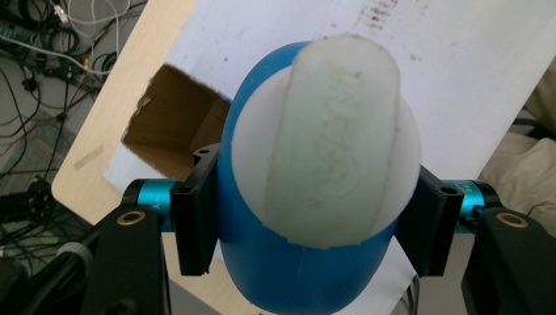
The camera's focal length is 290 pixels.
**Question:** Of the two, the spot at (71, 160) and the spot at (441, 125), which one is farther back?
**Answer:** the spot at (71, 160)

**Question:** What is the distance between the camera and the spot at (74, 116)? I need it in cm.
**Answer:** 127.4 cm

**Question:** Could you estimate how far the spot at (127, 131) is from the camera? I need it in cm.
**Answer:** 29.8 cm

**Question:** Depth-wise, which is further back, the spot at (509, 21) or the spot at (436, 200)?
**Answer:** the spot at (509, 21)

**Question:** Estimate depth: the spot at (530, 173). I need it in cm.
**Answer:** 47.8 cm

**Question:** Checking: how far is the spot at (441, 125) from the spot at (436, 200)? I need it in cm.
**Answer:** 38.3 cm

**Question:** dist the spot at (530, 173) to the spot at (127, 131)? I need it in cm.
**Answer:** 61.4 cm

